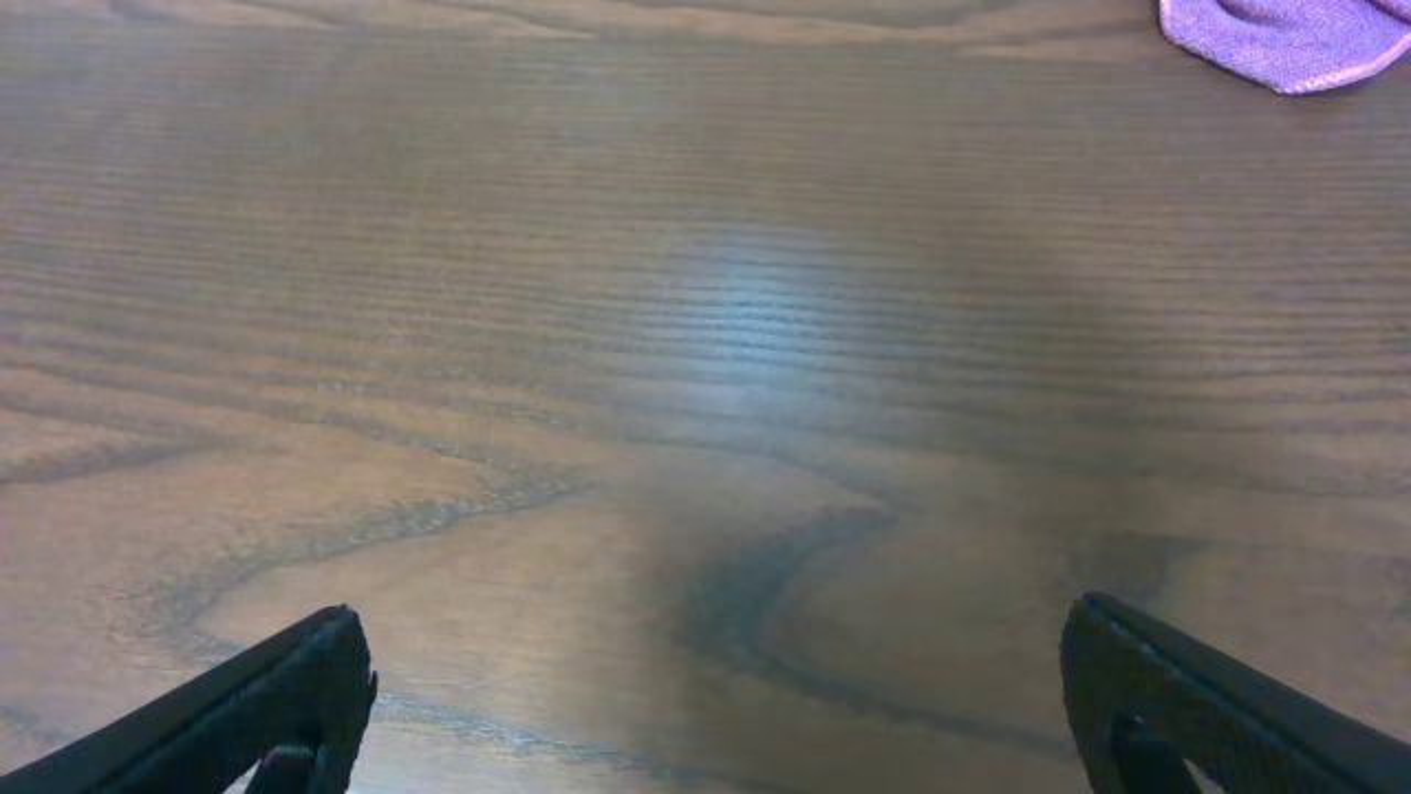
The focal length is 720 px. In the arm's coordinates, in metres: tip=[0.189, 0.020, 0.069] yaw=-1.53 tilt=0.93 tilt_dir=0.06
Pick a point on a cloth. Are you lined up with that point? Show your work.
Cloth: at (1306, 45)
Going straight down, the gripper lands at: (708, 710)
Offset right in the image ~ 0.200 m
Offset up in the image ~ 0.202 m
Image right, in the arm's axes = (cos(yaw), sin(yaw)) = (cos(-1.53), sin(-1.53)) = (0.041, -0.999)
Image up, in the arm's axes = (-sin(yaw), cos(yaw)) = (0.999, 0.041)
Move = offset right * image right + offset up * image up = 0.200 * (0.041, -0.999) + 0.202 * (0.999, 0.041) = (0.210, -0.192) m
New position = tip + move = (0.189, 0.020) + (0.210, -0.192) = (0.399, -0.172) m
Distance to move = sqrt(0.210**2 + (-0.192)**2) = 0.285 m
Lined up (within 0.02 m)? 0.285 >= 0.02, so no
